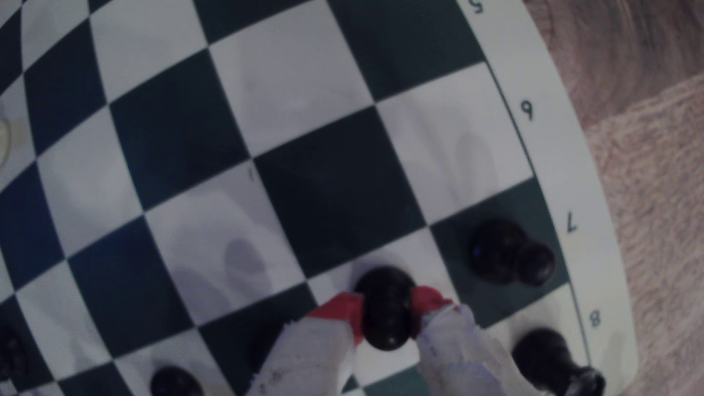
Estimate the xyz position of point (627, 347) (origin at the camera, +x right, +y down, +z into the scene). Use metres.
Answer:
(0.097, 0.053, 0.136)

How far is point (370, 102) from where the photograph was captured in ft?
0.407

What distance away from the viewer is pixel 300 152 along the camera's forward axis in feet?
0.403

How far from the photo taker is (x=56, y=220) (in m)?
0.115

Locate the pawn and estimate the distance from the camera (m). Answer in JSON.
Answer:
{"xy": [385, 289], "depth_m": 0.116}

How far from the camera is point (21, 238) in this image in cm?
11.3

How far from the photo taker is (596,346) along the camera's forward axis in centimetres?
13.4

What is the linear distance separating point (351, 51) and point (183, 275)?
0.265 ft

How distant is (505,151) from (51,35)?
0.165 meters

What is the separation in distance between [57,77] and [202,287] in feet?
0.299

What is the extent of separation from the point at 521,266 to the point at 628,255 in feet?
0.211

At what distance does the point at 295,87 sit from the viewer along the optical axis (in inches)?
4.79

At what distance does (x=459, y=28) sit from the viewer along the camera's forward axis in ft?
0.412

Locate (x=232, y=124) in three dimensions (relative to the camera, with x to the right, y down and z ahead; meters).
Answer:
(-0.039, -0.023, 0.120)

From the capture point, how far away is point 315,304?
12.5 cm
